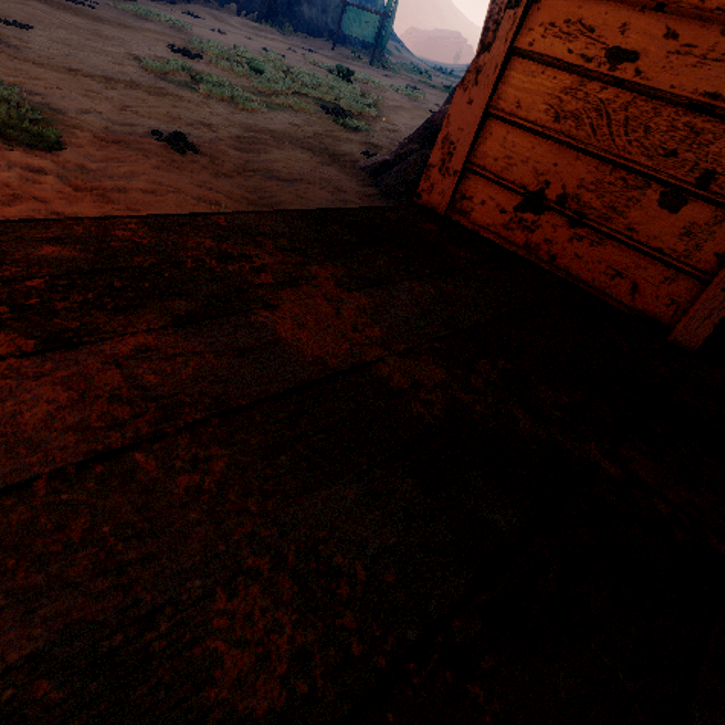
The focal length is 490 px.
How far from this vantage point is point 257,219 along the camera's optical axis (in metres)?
1.55

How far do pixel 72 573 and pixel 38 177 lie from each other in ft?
13.4

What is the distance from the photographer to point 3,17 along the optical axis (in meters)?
8.29

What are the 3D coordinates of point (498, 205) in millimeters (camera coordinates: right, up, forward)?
(552, 648, 2067)

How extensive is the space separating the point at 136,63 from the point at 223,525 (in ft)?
33.8

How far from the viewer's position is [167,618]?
1.69 ft

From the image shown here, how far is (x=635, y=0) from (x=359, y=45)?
36250mm

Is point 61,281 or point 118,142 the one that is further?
point 118,142

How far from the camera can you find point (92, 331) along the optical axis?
0.86m

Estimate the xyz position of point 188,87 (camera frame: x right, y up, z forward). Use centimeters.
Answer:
(-290, 454, 791)

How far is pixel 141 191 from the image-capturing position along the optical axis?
399 centimetres

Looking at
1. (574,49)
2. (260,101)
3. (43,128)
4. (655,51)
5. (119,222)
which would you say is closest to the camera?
(119,222)

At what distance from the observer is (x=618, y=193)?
178cm

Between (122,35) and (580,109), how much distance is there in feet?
39.7

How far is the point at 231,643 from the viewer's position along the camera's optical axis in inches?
20.4

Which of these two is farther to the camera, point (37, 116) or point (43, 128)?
point (37, 116)

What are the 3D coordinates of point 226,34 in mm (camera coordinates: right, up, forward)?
(-4477, 10694, 15699)

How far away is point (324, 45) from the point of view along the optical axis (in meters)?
26.0

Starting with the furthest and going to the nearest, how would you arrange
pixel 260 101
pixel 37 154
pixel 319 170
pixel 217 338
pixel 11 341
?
pixel 260 101 → pixel 319 170 → pixel 37 154 → pixel 217 338 → pixel 11 341

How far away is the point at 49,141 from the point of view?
4137 millimetres

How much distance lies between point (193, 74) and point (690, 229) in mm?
10014

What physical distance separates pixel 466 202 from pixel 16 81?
6143 millimetres

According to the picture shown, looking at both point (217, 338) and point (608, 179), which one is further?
point (608, 179)
